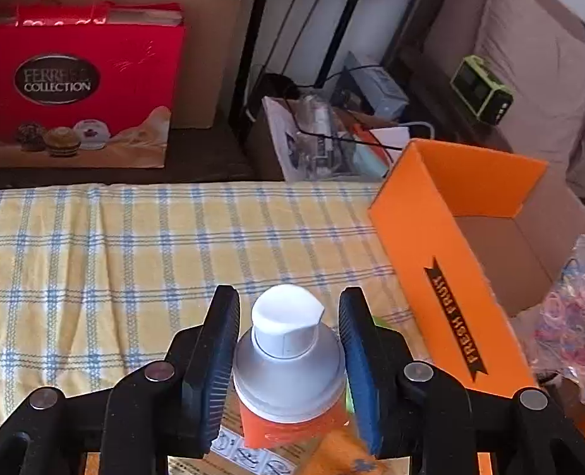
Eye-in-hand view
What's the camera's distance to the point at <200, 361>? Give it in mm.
85 mm.

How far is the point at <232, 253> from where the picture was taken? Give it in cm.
30.3 cm.

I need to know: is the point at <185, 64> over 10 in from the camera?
Yes.

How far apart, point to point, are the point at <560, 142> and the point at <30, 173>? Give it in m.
1.256 m.

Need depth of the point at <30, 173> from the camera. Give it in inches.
18.7 in.

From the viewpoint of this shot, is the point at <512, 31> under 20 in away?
No.

